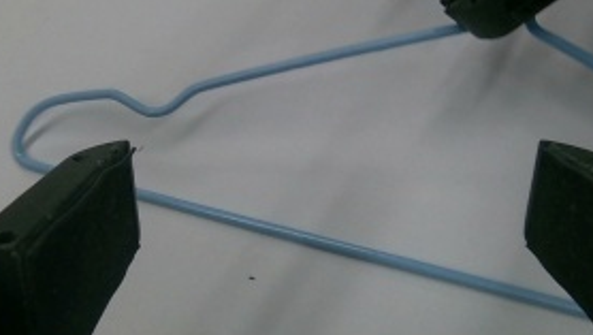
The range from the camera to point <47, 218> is 7 cm.
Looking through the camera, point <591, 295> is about 8 cm away.
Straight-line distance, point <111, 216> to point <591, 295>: 9 cm.
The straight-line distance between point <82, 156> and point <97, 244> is 2 cm.
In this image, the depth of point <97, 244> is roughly 8 cm.
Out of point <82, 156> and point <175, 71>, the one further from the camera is point <175, 71>.
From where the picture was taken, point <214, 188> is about 19 cm away.
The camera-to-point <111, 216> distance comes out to 8 cm.
